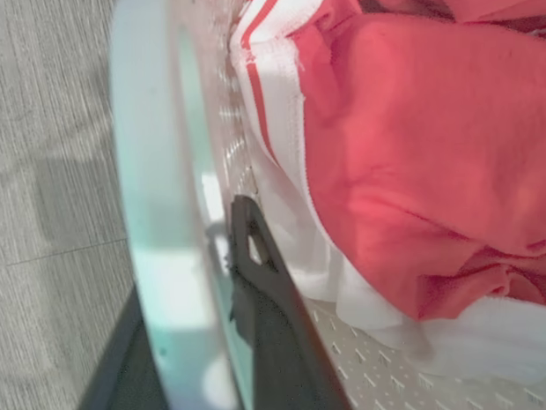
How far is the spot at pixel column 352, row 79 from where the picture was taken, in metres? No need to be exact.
Roughly 0.16 m.
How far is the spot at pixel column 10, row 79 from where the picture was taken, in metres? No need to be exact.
Roughly 0.22 m.
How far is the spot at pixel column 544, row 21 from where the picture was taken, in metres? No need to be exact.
Roughly 0.16 m.
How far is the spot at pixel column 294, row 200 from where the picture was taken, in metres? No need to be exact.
Roughly 0.16 m.
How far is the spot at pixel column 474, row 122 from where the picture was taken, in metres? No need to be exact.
Roughly 0.16 m.
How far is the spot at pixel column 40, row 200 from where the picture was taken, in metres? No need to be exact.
Roughly 0.24 m.
